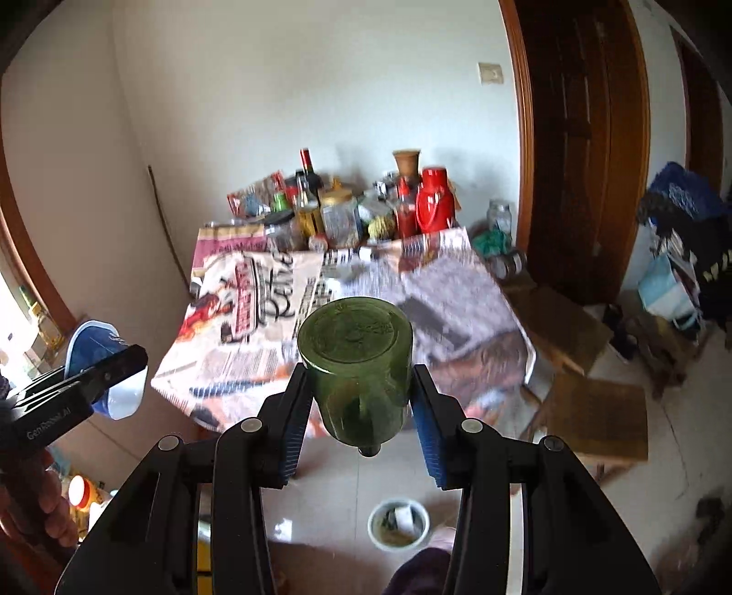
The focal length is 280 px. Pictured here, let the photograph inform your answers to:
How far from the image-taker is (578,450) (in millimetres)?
452

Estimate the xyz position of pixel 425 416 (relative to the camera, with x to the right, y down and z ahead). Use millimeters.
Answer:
(23, 39, 88)

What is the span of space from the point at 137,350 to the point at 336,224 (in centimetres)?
67.0

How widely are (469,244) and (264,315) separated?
1.767 ft

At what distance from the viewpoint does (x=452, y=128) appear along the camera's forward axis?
82.3 centimetres

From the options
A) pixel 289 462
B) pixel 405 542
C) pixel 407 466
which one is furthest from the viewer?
pixel 407 466

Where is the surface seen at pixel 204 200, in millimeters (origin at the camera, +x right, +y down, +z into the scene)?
(-640, -428, 998)

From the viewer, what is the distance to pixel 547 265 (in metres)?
1.808

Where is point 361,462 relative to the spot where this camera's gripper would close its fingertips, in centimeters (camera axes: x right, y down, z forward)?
(1.3, 58.5, 84.9)

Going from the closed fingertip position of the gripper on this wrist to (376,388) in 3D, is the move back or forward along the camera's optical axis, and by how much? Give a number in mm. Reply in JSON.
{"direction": "back", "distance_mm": 33}

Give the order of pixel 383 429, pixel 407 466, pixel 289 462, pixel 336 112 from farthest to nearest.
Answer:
1. pixel 407 466
2. pixel 336 112
3. pixel 383 429
4. pixel 289 462

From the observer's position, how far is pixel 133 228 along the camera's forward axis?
848 mm

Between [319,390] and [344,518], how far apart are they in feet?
3.369

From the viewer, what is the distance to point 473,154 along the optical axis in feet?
2.877

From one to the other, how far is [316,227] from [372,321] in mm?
766

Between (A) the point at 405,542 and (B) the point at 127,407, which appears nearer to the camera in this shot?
(B) the point at 127,407

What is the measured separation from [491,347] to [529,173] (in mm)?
867

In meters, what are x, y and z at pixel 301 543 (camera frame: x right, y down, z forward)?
(-0.205, 0.875, 0.735)

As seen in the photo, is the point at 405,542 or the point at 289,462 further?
the point at 405,542

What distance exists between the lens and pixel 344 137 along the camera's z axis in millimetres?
869

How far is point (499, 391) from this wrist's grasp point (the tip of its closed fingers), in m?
0.424

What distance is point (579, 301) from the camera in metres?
1.472

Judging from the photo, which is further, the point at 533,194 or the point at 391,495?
the point at 533,194

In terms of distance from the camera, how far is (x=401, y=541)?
0.636 m

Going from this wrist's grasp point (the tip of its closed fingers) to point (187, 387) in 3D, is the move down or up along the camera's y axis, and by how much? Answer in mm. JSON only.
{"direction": "down", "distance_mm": 137}

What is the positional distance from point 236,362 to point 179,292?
87.2 centimetres

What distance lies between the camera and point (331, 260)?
2.454ft
